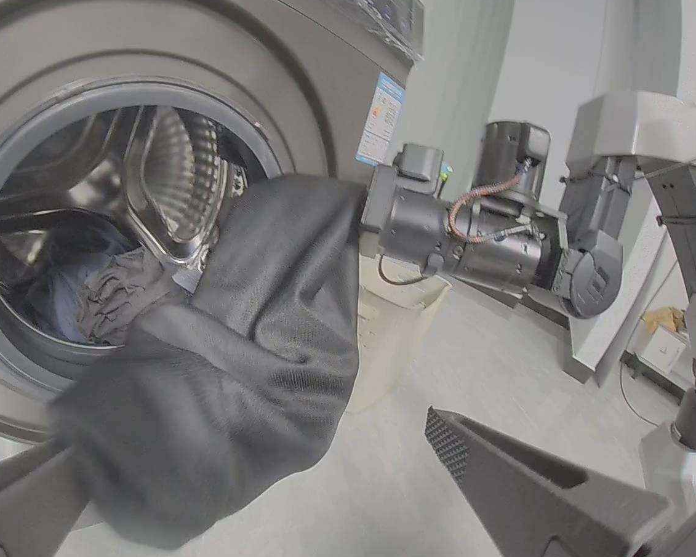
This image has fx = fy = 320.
Say which is more distant from the camera: point (x=133, y=16) or point (x=437, y=531).
(A) point (x=437, y=531)
(B) point (x=133, y=16)
A
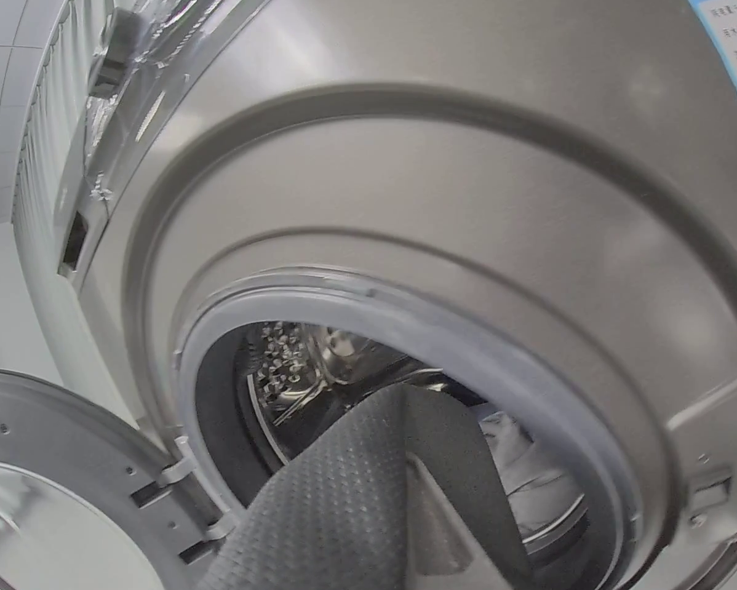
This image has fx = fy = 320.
Say which is more distant from the camera: point (x=504, y=34) or point (x=211, y=513).
(A) point (x=211, y=513)
(B) point (x=504, y=34)
A
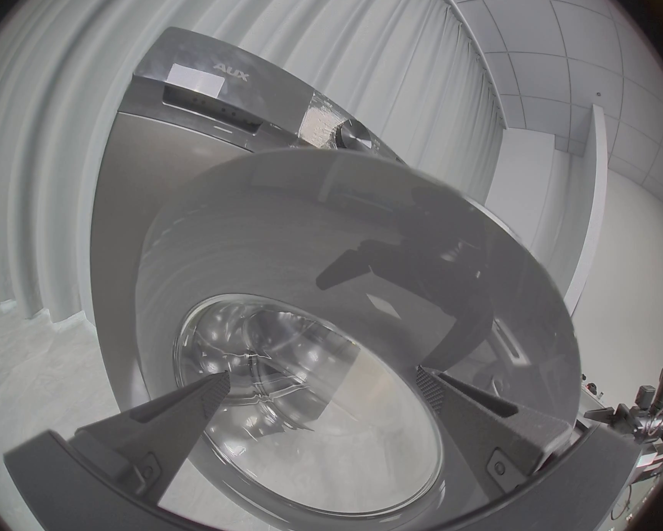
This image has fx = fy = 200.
Say which is more distant from the camera: point (x=450, y=178) or point (x=157, y=191).
(A) point (x=450, y=178)
(B) point (x=157, y=191)
A
